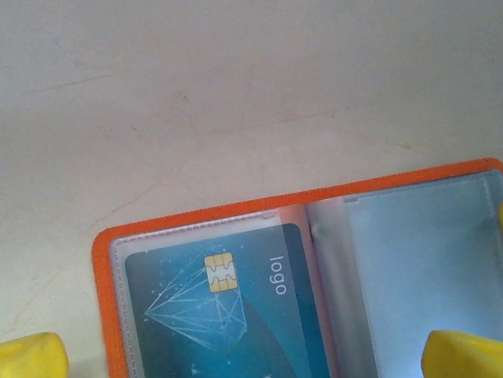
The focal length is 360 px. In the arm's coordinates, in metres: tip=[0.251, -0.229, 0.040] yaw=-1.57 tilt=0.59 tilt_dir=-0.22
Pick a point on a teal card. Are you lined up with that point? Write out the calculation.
Teal card: at (220, 355)
Going straight down, the gripper lands at: (234, 335)
Gap right in the picture ≈ -0.004 m
Gap up in the picture ≈ -0.006 m
Picture right, in the arm's axes = (cos(yaw), sin(yaw)) = (cos(-1.57), sin(-1.57)) = (0.001, -1.000)
Picture up, in the arm's axes = (-sin(yaw), cos(yaw)) = (1.000, 0.001)
Move = gap right × picture right + gap up × picture up = -0.004 × (0.001, -1.000) + (-0.006) × (1.000, 0.001) = (-0.006, 0.004) m
New position = tip + move = (0.251, -0.229) + (-0.006, 0.004) = (0.245, -0.225) m
Length of the move = √((-0.006)² + 0.004²) = 0.007 m
Lined up (within 0.02 m)? 0.007 < 0.02, so yes
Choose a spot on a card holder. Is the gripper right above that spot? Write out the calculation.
Card holder: at (103, 310)
Going straight down, the gripper lands at: (234, 335)
Gap right in the picture ≈ -0.041 m
Gap up in the picture ≈ 0.008 m
Picture right, in the arm's axes = (cos(yaw), sin(yaw)) = (cos(-1.57), sin(-1.57)) = (0.001, -1.000)
Picture up, in the arm's axes = (-sin(yaw), cos(yaw)) = (1.000, 0.001)
Move = gap right × picture right + gap up × picture up = -0.041 × (0.001, -1.000) + 0.008 × (1.000, 0.001) = (0.008, 0.041) m
New position = tip + move = (0.251, -0.229) + (0.008, 0.041) = (0.259, -0.188) m
Length of the move = √(0.008² + 0.041²) = 0.042 m
Lined up (within 0.02 m)? 0.042 ≥ 0.02, so no
